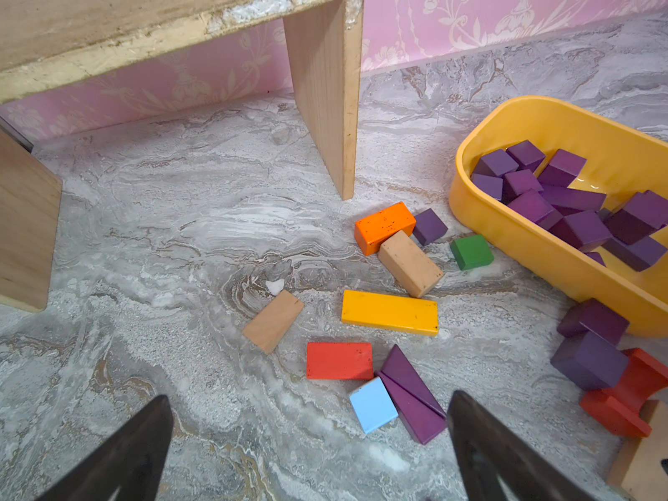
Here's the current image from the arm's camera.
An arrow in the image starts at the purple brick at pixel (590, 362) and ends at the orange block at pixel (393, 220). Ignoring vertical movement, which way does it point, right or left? Left.
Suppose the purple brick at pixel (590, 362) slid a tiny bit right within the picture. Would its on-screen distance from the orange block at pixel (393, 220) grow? Yes.
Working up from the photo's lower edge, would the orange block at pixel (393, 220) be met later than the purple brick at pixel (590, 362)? Yes.
